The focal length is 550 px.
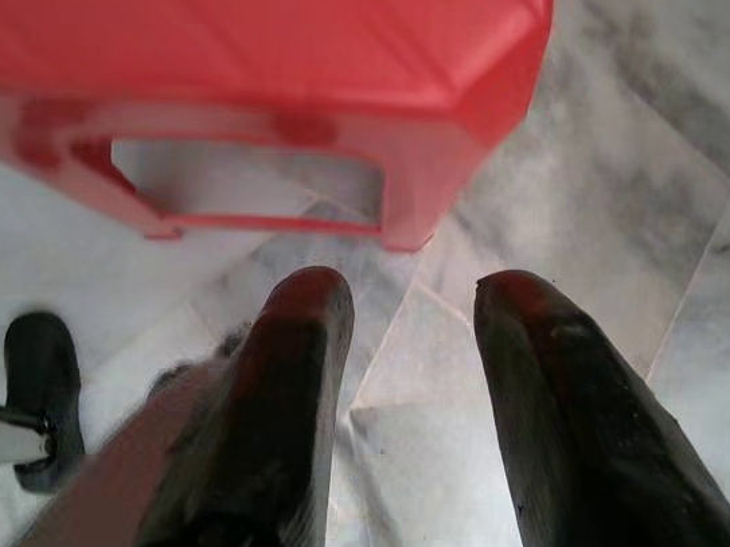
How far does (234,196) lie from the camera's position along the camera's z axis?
2.034 ft

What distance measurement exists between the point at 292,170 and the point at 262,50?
441mm

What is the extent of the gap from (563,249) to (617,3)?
31.4 centimetres

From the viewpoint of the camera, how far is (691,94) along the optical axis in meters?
0.65

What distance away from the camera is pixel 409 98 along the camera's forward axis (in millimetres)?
188

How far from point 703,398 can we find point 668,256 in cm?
18.5

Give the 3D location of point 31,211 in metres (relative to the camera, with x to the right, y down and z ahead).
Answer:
(-0.371, -0.069, 0.604)

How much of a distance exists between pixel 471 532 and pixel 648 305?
1.152 feet

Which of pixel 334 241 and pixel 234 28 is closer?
pixel 234 28

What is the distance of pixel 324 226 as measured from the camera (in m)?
0.52

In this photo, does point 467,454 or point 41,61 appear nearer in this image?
point 41,61

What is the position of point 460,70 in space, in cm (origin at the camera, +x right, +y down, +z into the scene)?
(3.4, -7.2, 18.8)

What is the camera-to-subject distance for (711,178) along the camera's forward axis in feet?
2.14

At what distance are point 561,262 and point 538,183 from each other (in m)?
0.10

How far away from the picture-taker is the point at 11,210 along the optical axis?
602 mm

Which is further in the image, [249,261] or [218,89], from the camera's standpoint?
[249,261]

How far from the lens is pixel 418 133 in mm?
210

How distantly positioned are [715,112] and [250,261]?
603mm

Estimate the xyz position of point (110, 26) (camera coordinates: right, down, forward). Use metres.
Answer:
(-0.087, -0.085, 0.183)

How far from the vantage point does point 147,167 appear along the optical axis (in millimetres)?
610

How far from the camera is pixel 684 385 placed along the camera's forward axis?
662 millimetres
